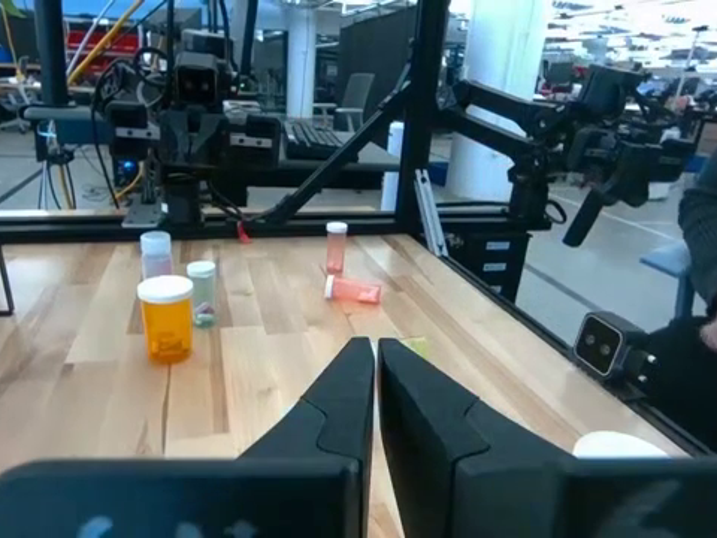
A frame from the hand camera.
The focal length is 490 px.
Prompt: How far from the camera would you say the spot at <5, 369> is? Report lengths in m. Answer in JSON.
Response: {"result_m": 0.311}

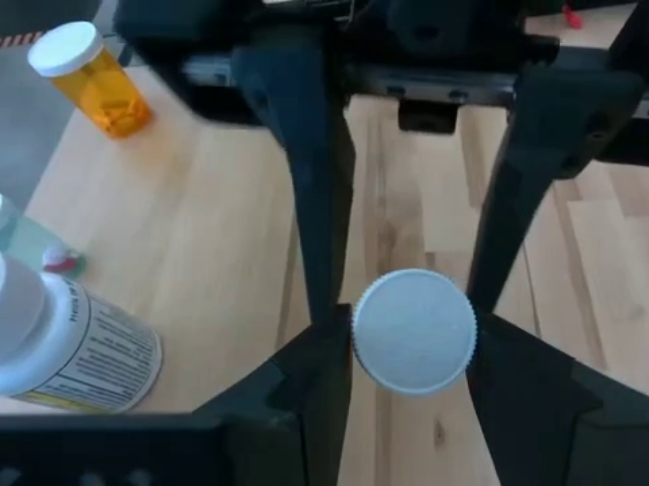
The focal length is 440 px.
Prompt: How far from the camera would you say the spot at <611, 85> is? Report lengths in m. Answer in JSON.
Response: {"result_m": 0.099}

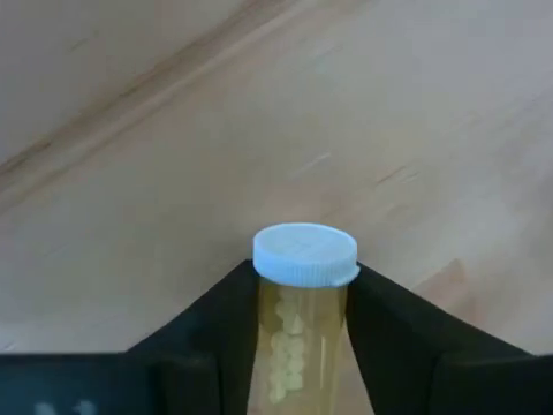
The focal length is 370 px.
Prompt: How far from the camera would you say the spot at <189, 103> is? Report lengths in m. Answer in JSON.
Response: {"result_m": 0.090}

